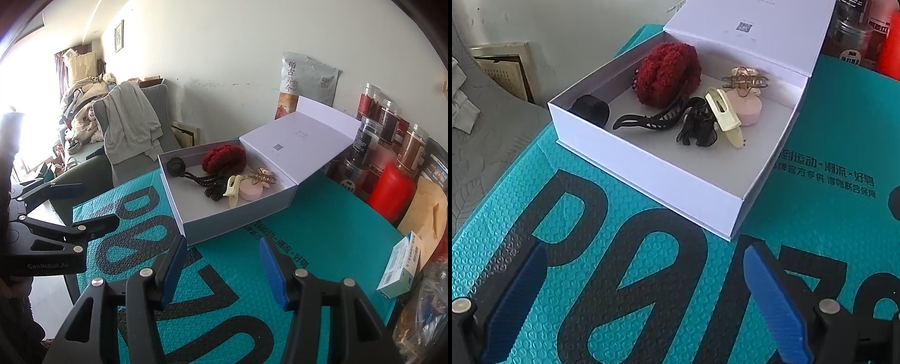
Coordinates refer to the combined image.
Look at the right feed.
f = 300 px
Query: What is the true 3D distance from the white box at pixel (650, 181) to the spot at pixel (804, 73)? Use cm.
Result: 24.0 centimetres.
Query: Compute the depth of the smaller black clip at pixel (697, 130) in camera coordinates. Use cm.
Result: 33.0 centimetres.
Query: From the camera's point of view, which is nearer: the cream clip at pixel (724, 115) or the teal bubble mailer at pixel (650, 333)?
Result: The teal bubble mailer.
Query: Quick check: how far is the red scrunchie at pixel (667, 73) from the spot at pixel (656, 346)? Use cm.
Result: 28.0 centimetres.
